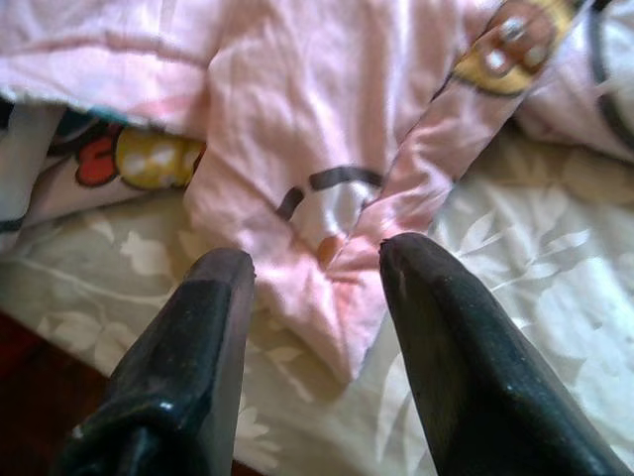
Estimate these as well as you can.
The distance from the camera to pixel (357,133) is 23.6 centimeters.
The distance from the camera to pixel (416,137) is 24.6 centimeters.
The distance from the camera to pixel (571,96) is 25.0 centimeters.
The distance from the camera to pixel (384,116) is 23.8 centimeters.
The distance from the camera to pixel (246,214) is 23.6 centimeters.
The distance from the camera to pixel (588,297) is 26.0 centimeters.
